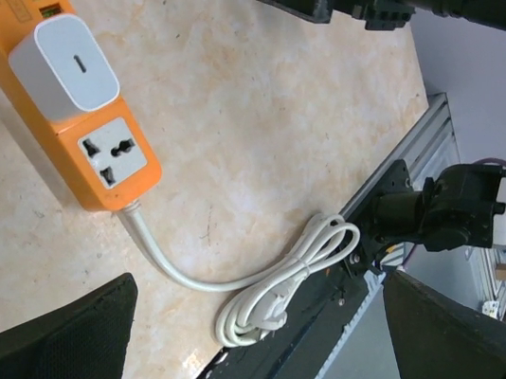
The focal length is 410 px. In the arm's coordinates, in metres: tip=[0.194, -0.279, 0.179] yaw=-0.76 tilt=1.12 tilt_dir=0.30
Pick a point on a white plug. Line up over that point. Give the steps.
White plug: pixel (59, 62)
Where the gripper would land: (79, 262)
Error right in the image ~ -0.042 m
Error up in the image ~ 0.097 m
Image right, in the arm's axes = (cos(yaw), sin(yaw)) = (cos(-0.76), sin(-0.76)) = (0.725, -0.689)
Image up, in the arm's axes = (-sin(yaw), cos(yaw)) = (0.689, 0.725)
Move = error right * image right + error up * image up = -0.042 * (0.725, -0.689) + 0.097 * (0.689, 0.725) = (0.036, 0.099) m
Goal = tip + move = (0.194, -0.279) + (0.036, 0.099) = (0.230, -0.180) m
Distance to move = sqrt(0.036**2 + 0.099**2) = 0.105 m
Lined up to begin with (within 0.02 m)? 0.105 >= 0.02, so no
